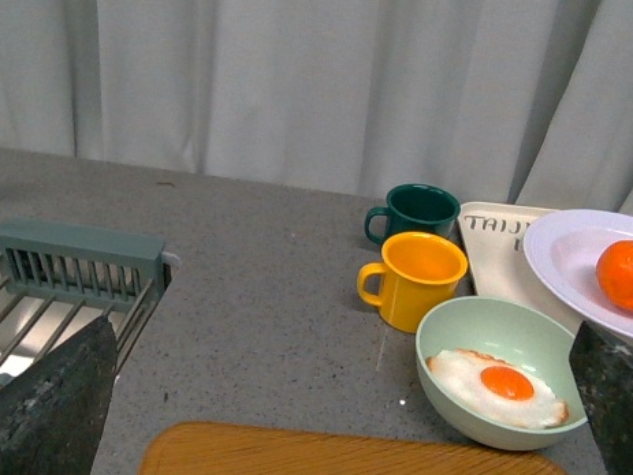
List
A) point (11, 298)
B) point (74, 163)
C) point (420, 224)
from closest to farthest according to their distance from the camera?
point (420, 224) < point (11, 298) < point (74, 163)

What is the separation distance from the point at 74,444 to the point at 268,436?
32.1 centimetres

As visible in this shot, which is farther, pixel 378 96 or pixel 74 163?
pixel 74 163

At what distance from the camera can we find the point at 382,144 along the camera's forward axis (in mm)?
679

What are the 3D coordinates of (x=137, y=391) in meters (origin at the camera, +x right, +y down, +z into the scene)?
(-0.140, 0.120, 0.419)

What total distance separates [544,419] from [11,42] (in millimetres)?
697

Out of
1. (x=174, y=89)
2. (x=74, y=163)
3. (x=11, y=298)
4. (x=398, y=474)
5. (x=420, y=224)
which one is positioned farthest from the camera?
(x=74, y=163)

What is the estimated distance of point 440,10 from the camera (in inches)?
22.99

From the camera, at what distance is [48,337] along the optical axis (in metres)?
0.56

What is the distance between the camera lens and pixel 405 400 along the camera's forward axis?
1.428 ft

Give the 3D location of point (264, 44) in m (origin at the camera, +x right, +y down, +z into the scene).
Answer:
(-0.060, -0.221, 0.619)

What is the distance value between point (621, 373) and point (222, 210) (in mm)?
592

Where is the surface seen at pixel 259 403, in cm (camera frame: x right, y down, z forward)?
(-4.5, 12.8, 41.9)

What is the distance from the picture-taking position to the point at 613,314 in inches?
21.44

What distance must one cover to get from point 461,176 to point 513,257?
0.12 meters

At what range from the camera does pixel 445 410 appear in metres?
0.39

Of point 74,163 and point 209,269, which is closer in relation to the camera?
point 209,269

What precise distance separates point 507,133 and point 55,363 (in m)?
0.63

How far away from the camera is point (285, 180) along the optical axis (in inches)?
28.23

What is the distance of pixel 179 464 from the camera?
0.36m

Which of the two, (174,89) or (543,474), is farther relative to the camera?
(174,89)

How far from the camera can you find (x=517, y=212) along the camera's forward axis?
68.8 centimetres

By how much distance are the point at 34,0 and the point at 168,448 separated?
0.54 meters
